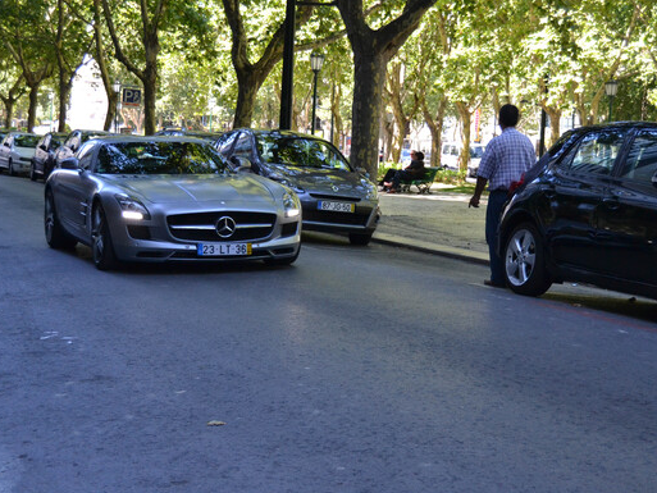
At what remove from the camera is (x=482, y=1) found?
101 feet

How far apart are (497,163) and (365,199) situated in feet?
15.5

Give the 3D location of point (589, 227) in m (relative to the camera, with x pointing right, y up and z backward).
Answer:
(2.21, 0.16, -9.51)

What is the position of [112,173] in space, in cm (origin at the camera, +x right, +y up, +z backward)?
(-228, 77, -1175)

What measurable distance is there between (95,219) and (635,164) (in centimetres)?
531

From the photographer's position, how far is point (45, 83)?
241ft

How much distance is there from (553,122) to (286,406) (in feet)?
119

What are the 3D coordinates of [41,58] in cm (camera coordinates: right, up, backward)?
(-1520, 998, -5904)

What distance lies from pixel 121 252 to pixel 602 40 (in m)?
28.8

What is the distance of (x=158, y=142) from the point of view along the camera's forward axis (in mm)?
12540

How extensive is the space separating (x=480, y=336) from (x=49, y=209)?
286 inches

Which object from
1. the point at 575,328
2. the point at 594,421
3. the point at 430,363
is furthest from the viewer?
the point at 575,328

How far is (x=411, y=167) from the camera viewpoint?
3455 centimetres

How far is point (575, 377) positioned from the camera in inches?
255

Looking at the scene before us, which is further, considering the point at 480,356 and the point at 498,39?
the point at 498,39

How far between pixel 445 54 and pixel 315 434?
39.9 m

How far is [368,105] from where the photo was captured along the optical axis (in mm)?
22313

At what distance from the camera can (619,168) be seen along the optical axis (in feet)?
30.9

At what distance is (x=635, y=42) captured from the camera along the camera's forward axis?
33.0m

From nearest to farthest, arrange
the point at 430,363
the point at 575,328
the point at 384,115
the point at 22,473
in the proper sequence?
the point at 22,473 → the point at 430,363 → the point at 575,328 → the point at 384,115

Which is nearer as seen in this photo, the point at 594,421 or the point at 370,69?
the point at 594,421

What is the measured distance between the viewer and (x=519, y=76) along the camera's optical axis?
4007cm

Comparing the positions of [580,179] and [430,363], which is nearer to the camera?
[430,363]
